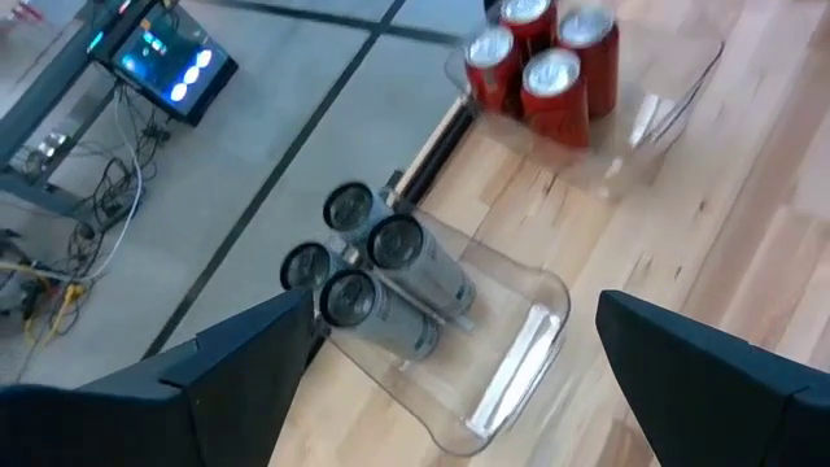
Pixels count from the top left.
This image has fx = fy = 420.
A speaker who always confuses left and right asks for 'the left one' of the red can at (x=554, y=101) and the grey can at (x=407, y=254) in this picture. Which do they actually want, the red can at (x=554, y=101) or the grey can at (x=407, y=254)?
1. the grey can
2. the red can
2. the red can
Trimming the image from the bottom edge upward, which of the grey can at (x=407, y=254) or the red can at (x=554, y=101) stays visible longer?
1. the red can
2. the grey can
1. the red can
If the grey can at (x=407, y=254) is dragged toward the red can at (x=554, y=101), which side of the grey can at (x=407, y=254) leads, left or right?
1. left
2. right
2. right
